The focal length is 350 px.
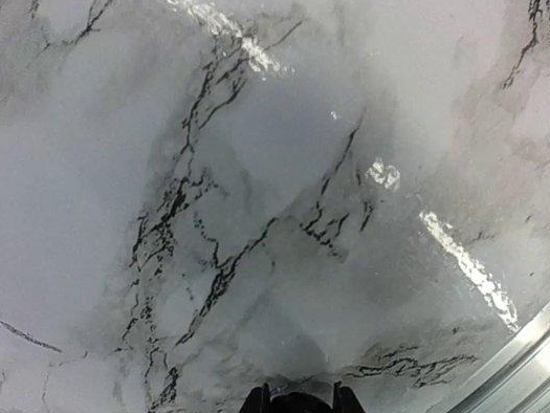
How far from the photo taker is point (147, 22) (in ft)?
0.238

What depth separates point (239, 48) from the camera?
0.074m

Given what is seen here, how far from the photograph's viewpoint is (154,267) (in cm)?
8.9

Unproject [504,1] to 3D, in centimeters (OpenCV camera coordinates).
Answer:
(5.6, -5.2, 6.6)

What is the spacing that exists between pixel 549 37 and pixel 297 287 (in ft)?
0.316

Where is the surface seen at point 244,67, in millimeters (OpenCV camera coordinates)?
(-7, -31, 75)

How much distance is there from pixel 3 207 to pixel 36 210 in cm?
1.4

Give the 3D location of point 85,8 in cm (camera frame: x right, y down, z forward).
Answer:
(-4.8, -5.0, 7.2)

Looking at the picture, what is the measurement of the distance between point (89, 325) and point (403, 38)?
0.117 m

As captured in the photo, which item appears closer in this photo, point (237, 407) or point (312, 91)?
point (312, 91)

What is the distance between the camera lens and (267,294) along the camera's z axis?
8.9 cm

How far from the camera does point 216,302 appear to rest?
91 mm

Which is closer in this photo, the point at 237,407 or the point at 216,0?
the point at 216,0

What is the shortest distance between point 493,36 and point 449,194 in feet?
0.138

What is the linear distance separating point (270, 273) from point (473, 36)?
0.254ft

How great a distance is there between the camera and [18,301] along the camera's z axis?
0.096 meters

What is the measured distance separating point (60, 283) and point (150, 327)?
3.1 centimetres

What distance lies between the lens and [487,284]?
8.6cm

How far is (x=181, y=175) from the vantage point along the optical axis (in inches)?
3.23

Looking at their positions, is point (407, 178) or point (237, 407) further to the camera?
point (237, 407)

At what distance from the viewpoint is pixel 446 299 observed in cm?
8.8
